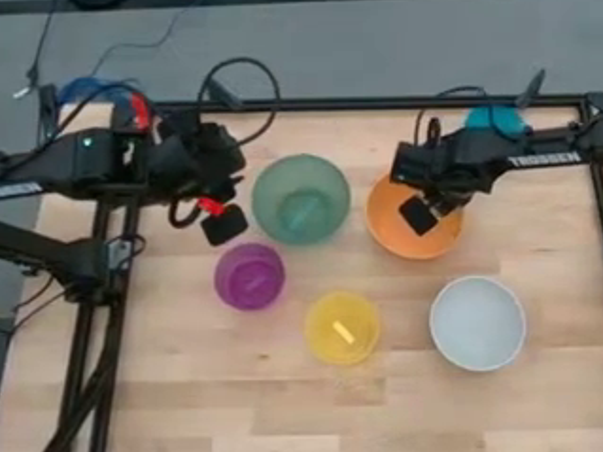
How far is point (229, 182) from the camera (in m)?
0.814
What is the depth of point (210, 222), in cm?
79.5
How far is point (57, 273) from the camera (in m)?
0.886
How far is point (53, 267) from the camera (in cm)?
86.8
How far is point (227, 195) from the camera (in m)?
0.806
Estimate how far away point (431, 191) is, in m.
1.003
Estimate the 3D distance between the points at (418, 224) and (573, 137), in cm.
32.0
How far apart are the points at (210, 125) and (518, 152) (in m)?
0.394
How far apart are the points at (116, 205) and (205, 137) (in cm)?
13.8
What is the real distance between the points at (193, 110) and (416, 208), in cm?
38.6
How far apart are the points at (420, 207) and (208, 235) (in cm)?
35.5
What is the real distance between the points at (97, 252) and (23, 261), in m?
0.108
